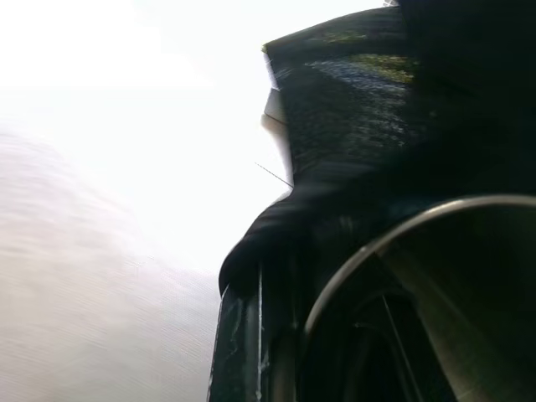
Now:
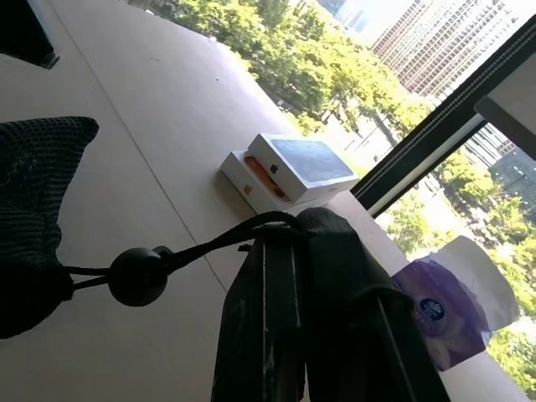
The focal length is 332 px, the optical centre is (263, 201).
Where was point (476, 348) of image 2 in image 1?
out of view
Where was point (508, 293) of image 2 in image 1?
out of view
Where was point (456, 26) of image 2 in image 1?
out of view
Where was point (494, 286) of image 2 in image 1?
out of view
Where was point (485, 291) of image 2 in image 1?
out of view
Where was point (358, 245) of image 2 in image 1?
on the gripper
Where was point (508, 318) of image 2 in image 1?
out of view
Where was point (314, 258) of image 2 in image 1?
on the gripper
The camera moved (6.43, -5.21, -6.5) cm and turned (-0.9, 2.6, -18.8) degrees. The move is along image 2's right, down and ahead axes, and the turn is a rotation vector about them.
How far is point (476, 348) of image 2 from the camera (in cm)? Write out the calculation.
Same point in image 1: out of view, so can't triangulate
Depth ≈ 34.9 cm
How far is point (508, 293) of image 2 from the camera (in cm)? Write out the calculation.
Same point in image 1: out of view, so can't triangulate
Depth ≈ 38.2 cm
